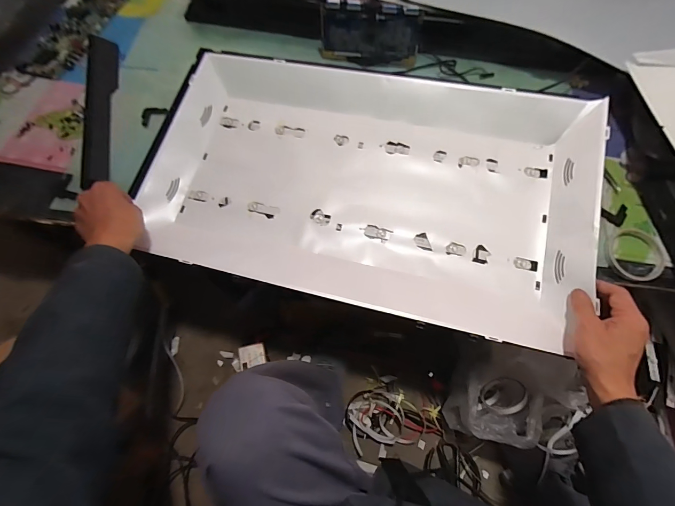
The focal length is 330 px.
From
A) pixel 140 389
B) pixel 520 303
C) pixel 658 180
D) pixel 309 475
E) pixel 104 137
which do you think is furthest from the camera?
pixel 140 389

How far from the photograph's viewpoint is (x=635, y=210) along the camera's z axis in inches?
22.00

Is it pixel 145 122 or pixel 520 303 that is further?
pixel 145 122

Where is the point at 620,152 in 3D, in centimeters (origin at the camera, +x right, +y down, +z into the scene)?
(52.4, -18.6, 61.1)

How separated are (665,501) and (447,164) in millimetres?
469

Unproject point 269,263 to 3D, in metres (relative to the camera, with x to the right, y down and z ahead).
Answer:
(-0.108, 0.018, 0.529)

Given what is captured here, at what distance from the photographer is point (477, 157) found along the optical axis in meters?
0.555

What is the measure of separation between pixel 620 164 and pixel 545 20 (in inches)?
18.69

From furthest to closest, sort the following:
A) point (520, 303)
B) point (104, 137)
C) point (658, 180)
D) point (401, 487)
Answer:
point (104, 137) > point (658, 180) > point (520, 303) > point (401, 487)

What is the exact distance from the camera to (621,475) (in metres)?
0.323

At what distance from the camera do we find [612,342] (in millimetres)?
379

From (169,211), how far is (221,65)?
300 mm

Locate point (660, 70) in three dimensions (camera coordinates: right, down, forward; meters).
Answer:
(0.552, -0.313, 0.564)

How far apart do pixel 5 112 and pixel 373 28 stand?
29.35 inches

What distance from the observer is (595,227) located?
45.8 centimetres

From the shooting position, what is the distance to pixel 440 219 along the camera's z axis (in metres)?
0.531

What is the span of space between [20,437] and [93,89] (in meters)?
0.680

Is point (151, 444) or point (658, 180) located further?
point (151, 444)

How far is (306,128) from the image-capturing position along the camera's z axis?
60.0 cm

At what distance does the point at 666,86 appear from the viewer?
1.812ft

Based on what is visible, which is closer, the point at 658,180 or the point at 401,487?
the point at 401,487

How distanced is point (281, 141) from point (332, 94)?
0.412 feet

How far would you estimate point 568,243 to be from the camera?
47.8 centimetres
